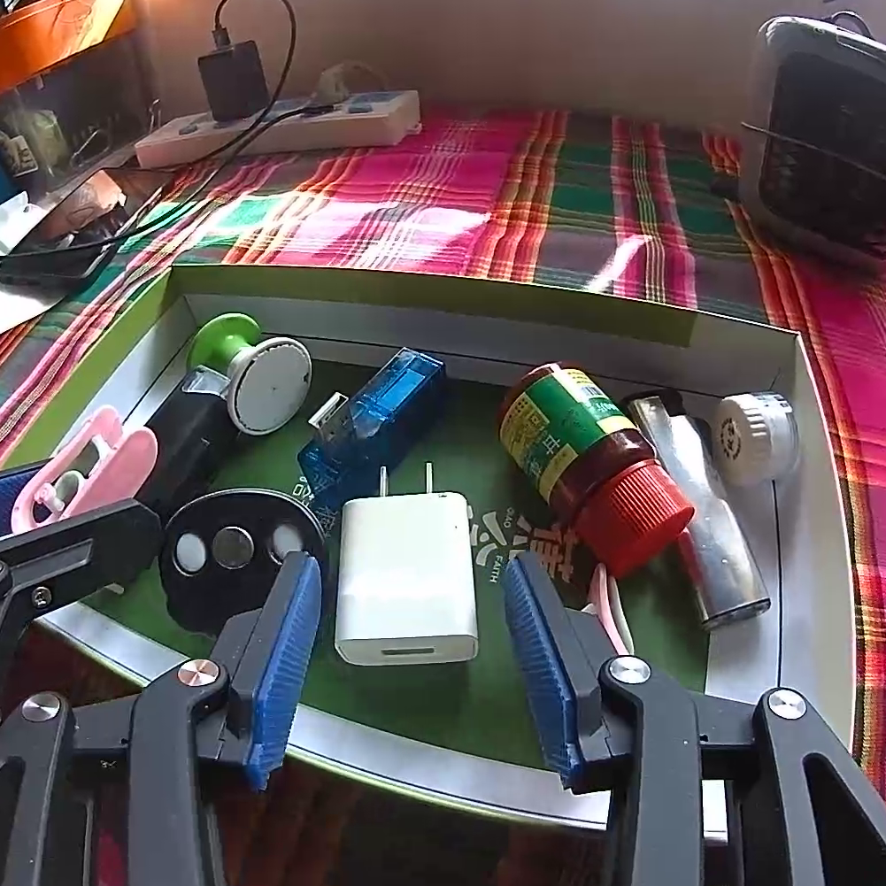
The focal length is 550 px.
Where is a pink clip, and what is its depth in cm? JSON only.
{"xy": [93, 471], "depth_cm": 13.2}
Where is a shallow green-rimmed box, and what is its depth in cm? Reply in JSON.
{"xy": [820, 546], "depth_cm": 10.9}
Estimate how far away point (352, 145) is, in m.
0.369
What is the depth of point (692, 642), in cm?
12.3
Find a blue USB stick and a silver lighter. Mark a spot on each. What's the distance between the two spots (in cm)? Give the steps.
Blue USB stick: at (385, 418), depth ≈ 15.7 cm
Silver lighter: at (712, 528), depth ≈ 13.2 cm
Gap in the image plane ≈ 9.6 cm
Depth gap = 15.7 - 13.2 = 2.5 cm
Total distance = sqrt(gap in the image plane^2 + depth gap^2) = sqrt(9.6^2 + 2.5^2) = 9.9 cm
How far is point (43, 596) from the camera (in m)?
0.092
